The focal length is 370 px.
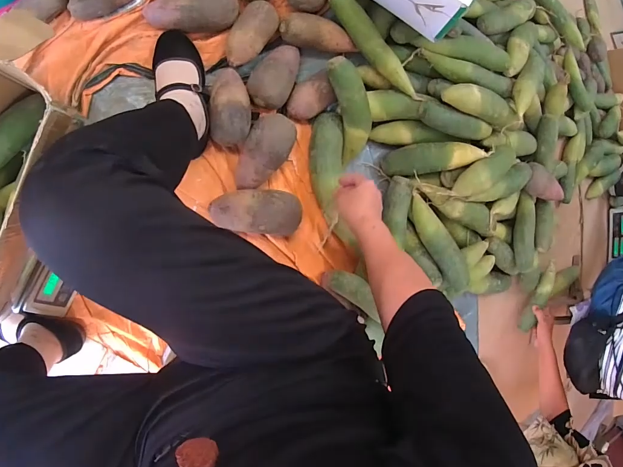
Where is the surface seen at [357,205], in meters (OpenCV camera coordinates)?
(0.068, -0.041, 0.536)

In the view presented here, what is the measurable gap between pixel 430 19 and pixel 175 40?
0.451 meters

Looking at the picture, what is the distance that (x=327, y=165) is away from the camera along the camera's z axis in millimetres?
666

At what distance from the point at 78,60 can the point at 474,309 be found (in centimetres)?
106.6

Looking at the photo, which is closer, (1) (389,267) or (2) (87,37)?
(1) (389,267)

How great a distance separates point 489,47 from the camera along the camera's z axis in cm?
64.3

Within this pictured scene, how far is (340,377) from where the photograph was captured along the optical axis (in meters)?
0.360

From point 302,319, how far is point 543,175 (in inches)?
29.06

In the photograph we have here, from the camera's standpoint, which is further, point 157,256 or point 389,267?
point 389,267

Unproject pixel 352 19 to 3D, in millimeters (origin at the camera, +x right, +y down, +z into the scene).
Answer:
(94, -389, 597)

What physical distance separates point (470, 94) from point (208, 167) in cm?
51.1

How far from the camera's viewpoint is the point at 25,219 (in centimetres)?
22.2

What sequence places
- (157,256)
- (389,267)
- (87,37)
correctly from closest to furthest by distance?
(157,256)
(389,267)
(87,37)

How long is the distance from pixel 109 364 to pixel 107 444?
381 millimetres

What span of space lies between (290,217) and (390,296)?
0.930 ft

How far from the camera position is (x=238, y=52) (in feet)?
1.925

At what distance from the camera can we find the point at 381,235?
476mm

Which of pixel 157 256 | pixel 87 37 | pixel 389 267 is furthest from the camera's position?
pixel 87 37

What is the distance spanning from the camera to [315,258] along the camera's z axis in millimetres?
730

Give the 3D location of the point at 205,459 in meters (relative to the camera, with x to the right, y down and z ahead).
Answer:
(-0.075, 0.176, 0.240)

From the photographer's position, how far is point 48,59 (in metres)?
0.499

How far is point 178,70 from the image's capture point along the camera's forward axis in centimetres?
55.9
